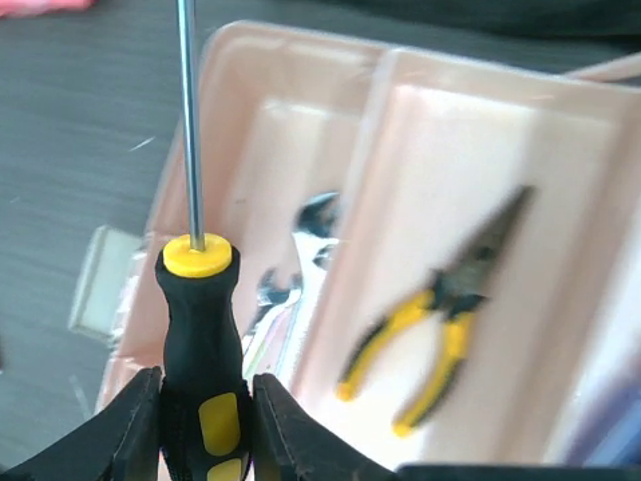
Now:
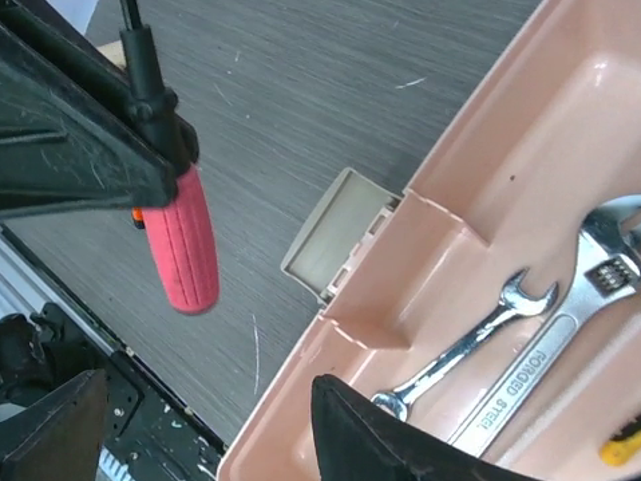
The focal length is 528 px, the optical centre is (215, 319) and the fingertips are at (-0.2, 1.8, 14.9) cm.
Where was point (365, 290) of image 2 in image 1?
[148, 324]
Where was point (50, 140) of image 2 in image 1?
out of view
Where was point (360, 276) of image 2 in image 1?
[137, 314]
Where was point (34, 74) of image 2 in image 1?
out of view
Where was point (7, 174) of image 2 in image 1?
out of view
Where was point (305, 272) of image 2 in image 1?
[93, 324]
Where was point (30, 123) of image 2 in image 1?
out of view
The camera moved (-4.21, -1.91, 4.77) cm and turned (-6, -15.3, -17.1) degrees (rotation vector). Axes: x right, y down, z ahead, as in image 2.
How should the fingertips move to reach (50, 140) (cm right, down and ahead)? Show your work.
Same point in image 1: out of view, so can't triangulate
Depth by eye ≈ 15.8 cm
Right of the camera = (x - centre x) · depth / focal length = (50 - 215) · 15.8 / 528 = -4.9 cm
Down from the camera = (y - centre y) · depth / focal length = (140 - 319) · 15.8 / 528 = -5.4 cm
Offset = (right, down, depth) - fingertips = (-4.9, -5.4, 15.8) - (-0.2, 1.8, 14.9) = (-4.7, -7.2, 0.9) cm
Between the fingers? no
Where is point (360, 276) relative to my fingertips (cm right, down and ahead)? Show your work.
Same point in image 1: (137, 314)
Lens distortion: small
With the camera's turn undone = (137, 314) rotated by (6, 15.3, 17.1) degrees = (290, 257)
Shift in x = 290 - 360 = -70 px
Pixels from centre = 290 - 215 = 75 px
Depth = (focal length · move right - pixels from centre · move ahead) / shift = (528 · (-4.21) - 75 · 4.77) / (-70) = (-2222.88 - 357.75) / (-70) = -2580.63 / (-70) = 36.9 cm
Right of the camera = (x - centre x) · depth / focal length = (360 - 215) · 36.9 / 528 = 10.1 cm
Down from the camera = (y - centre y) · depth / focal length = (276 - 319) · 36.9 / 528 = -3.0 cm
Offset = (right, down, depth) - fingertips = (10.1, -3.0, 36.9) - (-0.2, 1.8, 14.9) = (10.3, -4.8, 22.0) cm
Between the fingers? no
